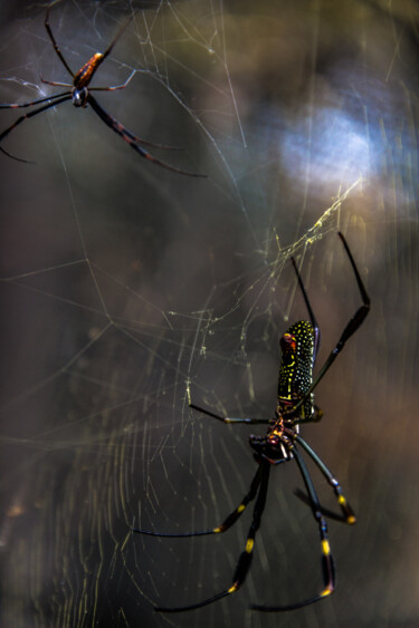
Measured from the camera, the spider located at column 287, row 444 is 15.3 centimeters away.
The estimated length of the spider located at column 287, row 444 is 10.0 centimeters.
